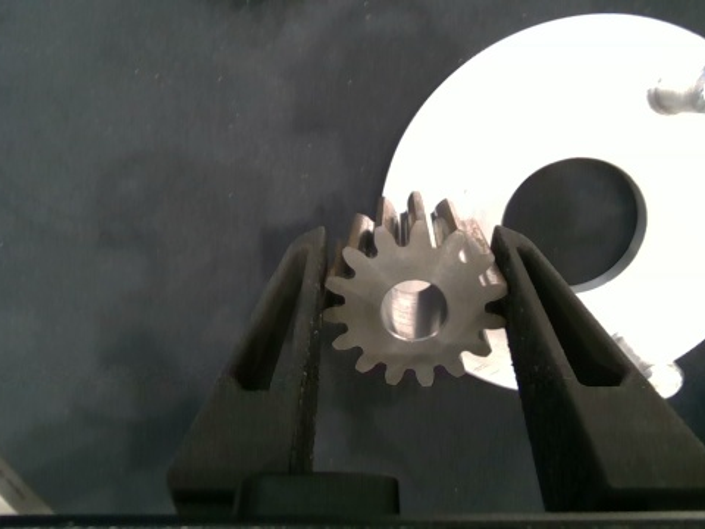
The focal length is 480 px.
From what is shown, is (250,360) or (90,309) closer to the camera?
(250,360)

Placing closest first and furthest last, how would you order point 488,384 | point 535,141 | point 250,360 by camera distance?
point 250,360 < point 535,141 < point 488,384

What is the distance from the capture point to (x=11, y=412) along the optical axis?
23.6cm

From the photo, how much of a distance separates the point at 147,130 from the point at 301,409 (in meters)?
0.148

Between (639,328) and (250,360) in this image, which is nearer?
(250,360)

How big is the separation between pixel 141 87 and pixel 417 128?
103 millimetres

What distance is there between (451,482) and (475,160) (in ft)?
0.488

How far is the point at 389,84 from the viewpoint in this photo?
0.548 ft

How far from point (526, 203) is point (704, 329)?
0.084 meters

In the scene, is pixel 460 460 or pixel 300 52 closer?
pixel 300 52

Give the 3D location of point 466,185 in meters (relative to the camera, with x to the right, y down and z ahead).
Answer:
(0.040, -0.028, 0.168)

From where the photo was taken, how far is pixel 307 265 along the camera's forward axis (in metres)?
0.103

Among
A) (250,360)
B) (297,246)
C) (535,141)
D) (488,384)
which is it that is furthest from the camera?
(488,384)

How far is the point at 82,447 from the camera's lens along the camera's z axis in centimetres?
23.8

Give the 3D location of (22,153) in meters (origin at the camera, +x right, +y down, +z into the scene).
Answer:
(-0.131, -0.044, 0.191)

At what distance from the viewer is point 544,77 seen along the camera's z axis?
154 millimetres

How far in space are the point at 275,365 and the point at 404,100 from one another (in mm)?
116

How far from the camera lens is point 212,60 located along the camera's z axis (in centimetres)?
17.2

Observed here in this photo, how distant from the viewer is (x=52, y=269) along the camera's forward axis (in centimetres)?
20.7

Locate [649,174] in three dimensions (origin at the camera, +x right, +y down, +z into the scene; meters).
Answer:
(0.103, -0.031, 0.161)

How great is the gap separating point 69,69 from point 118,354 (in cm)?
12.0

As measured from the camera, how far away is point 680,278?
0.560 feet

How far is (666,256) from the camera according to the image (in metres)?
0.169
